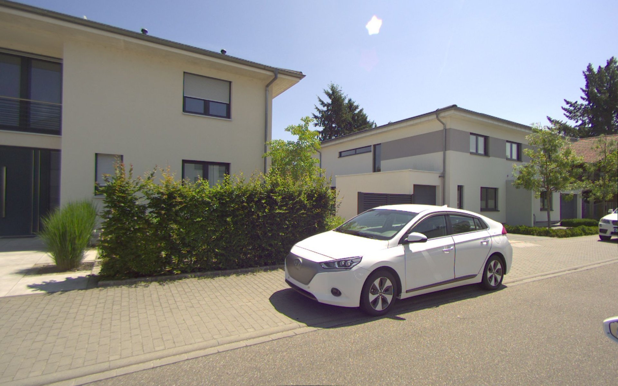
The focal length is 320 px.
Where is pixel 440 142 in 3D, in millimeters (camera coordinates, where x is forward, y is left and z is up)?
(18185, -7435, 2906)

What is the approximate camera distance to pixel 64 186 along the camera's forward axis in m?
8.94

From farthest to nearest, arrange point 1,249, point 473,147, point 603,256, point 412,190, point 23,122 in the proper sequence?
point 473,147 > point 412,190 > point 23,122 > point 603,256 > point 1,249

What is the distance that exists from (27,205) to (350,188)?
15.4 meters

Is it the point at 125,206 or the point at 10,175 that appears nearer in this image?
the point at 125,206

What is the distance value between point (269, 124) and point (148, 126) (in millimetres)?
4204

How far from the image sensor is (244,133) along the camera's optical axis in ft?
38.4

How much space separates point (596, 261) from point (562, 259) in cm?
76

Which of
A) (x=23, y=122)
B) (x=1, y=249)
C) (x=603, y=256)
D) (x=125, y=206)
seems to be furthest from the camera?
(x=23, y=122)

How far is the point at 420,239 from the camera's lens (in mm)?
4761

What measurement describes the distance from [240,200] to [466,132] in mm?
16411

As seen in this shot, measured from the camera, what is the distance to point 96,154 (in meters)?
9.47

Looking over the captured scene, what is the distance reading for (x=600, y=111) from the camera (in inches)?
1735

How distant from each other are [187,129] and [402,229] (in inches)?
334

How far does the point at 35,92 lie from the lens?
31.7ft

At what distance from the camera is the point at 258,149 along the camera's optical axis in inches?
471

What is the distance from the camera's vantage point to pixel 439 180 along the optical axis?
18149 millimetres

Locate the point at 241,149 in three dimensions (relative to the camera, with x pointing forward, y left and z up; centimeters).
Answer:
(1163, 255, 162)

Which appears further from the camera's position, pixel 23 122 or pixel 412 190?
pixel 412 190

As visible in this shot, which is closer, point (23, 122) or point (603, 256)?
point (603, 256)

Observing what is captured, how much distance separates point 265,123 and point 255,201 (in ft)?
19.2

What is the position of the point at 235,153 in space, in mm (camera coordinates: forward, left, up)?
(11505, 2757, 1471)

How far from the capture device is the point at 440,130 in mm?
18236
